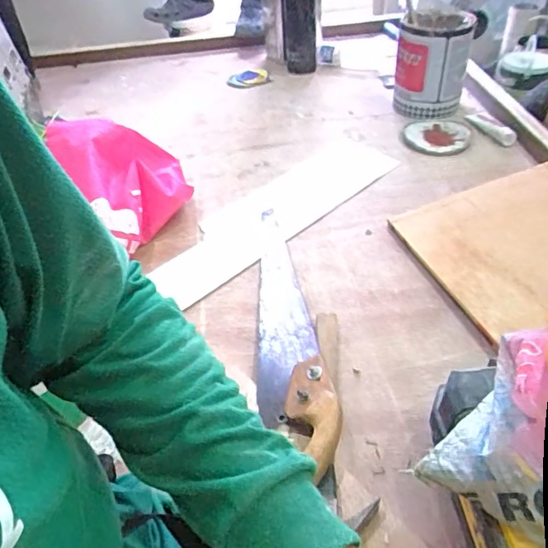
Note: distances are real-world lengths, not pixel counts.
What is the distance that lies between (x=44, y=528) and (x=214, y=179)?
2.967 feet

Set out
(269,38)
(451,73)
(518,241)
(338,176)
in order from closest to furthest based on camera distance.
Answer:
(518,241)
(338,176)
(451,73)
(269,38)

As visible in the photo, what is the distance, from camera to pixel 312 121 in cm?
127.9

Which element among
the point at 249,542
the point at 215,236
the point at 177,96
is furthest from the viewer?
the point at 177,96

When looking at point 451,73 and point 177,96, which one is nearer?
point 451,73

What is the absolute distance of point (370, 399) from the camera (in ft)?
2.16

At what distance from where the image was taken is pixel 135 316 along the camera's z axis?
1.123ft

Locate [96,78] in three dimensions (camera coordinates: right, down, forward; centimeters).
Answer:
(-56.2, -61.9, 157.6)

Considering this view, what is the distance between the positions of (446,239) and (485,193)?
17.0 cm

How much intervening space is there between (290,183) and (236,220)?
0.551 ft

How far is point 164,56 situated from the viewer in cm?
169.2

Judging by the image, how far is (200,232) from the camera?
941mm

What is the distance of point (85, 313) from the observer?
31.6 centimetres

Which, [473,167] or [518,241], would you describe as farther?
[473,167]

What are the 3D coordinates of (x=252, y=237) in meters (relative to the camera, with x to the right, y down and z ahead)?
(-0.040, -0.068, 0.914)

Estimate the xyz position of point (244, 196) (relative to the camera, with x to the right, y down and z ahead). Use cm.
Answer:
(-6.0, -15.8, 101.5)

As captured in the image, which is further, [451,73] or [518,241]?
[451,73]

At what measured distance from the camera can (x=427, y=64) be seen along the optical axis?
47.02 inches

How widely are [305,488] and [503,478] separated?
21.2 cm

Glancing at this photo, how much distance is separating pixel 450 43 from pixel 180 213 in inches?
29.39

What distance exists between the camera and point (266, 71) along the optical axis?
1519 mm

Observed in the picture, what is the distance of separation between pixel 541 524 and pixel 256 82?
136.7cm

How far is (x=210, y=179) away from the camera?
3.583 feet
